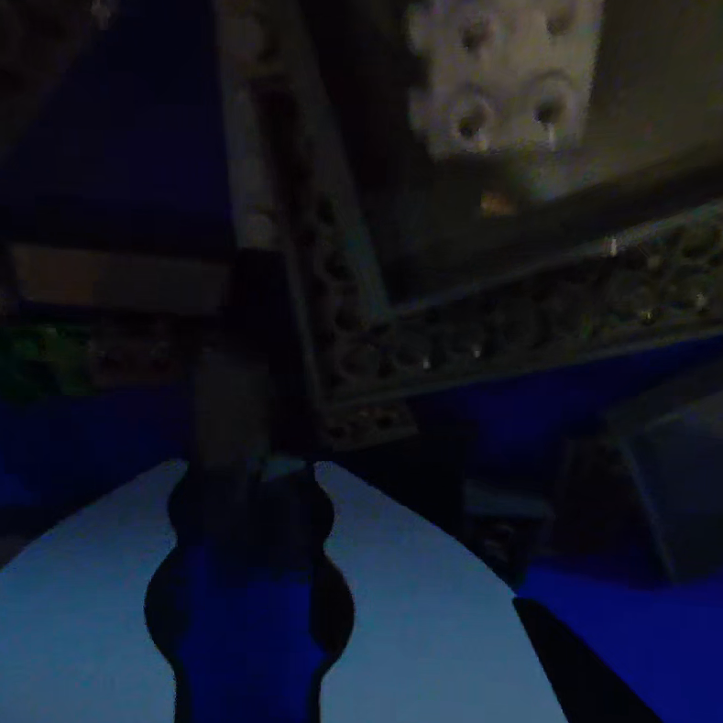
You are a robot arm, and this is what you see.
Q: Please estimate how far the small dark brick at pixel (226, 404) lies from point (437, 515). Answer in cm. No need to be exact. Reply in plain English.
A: Measured in 3D, the distance from the small dark brick at pixel (226, 404) to point (437, 515) is 5cm.
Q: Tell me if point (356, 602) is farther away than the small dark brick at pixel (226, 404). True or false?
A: false
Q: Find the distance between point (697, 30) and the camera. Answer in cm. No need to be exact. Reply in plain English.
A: Along the camera's viewing axis, point (697, 30) is 9cm out.
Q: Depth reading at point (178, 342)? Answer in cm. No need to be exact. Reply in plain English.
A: From the look of it, point (178, 342) is 12cm from the camera.
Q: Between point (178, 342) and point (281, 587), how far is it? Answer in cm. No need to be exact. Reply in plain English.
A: In the real scene, point (281, 587) and point (178, 342) are separated by 7cm, point to point.
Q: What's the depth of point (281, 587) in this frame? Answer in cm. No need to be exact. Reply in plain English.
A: From the lens, point (281, 587) is about 16cm away.
